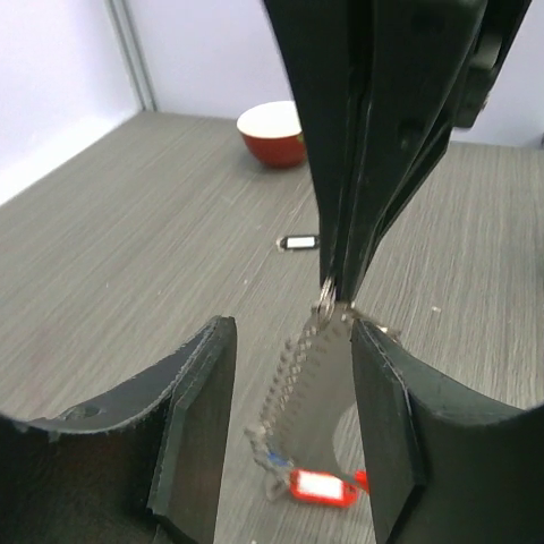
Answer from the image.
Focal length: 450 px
Input: Does the direction the gripper faces take it within 0.03 m of the silver key located at (323,380)? (yes/no)
Output: no
Input: how far in front of the tool tip is the small black fob located at (299,241), along the approach
In m, please.
Output: 0.269 m forward.
Input: Find the left/right offset of the red tag located at (319,490) relative to the tips of the gripper. In m, please.
Output: Just about 0.014 m right.
Input: Checking: how far is the silver key located at (323,380) from my camera right now? In m, please.
Output: The depth is 0.201 m.
